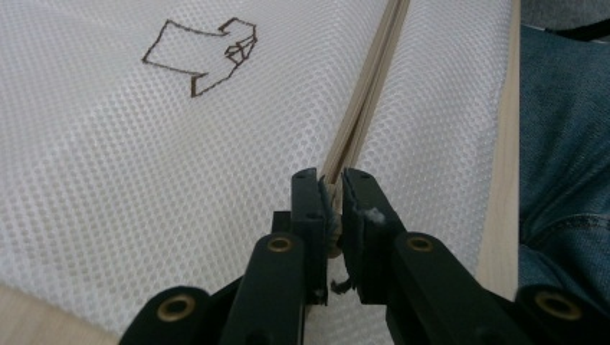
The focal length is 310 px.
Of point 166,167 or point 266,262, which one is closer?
point 266,262

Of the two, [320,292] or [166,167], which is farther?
[166,167]

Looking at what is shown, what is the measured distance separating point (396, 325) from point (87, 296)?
0.127 meters

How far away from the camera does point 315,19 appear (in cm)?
20.1

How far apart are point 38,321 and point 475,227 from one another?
19.4 centimetres

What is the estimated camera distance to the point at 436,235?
0.147 meters

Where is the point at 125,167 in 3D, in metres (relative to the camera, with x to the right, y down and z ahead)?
(-0.089, -0.003, 0.155)

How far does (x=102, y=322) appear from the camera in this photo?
12.5cm

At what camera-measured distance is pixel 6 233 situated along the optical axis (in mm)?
138

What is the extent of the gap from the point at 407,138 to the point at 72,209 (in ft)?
0.543

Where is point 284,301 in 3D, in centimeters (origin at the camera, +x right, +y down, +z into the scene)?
(-0.4, 2.3, 5.6)

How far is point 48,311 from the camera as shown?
12.6 cm

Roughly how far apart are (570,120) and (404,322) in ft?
0.863

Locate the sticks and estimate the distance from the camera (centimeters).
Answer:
[367,92], 17.2 centimeters

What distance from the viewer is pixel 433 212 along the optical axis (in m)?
0.151

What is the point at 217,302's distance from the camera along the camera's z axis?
0.063 metres

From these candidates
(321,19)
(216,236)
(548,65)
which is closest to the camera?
(216,236)

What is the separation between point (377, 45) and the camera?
188mm
